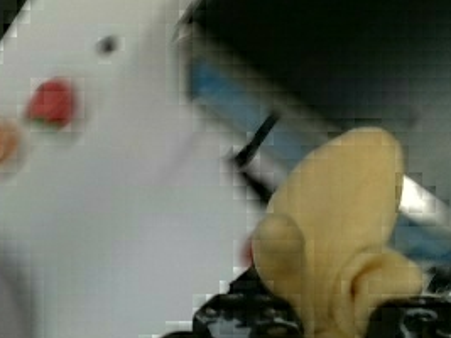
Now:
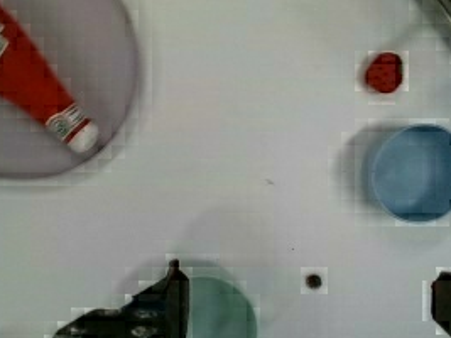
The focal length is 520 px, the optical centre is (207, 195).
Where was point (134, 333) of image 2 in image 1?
on the gripper
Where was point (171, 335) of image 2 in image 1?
on the gripper
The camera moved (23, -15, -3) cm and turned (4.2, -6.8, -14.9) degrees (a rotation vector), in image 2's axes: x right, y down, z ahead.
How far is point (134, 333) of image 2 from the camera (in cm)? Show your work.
In image 1: it moves with the camera, so can't triangulate
Depth by eye ≈ 11.9 cm
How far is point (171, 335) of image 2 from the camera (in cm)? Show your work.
In image 1: it moves with the camera, so can't triangulate
Depth by eye ≈ 11.5 cm
